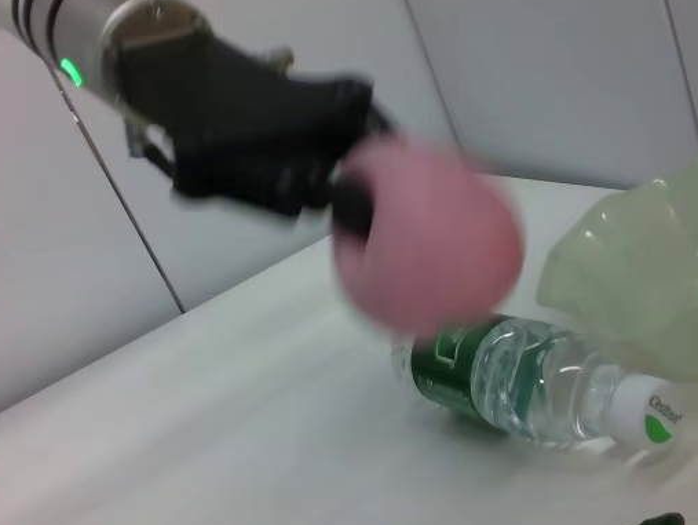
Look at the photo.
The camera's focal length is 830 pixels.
Relative to the camera, point (x=562, y=511) sits at a depth of 0.374 meters.
Measured from the camera, point (x=683, y=215) is 0.518 meters away.
From the viewpoint of this photo, point (x=556, y=261) is 0.500 meters away.
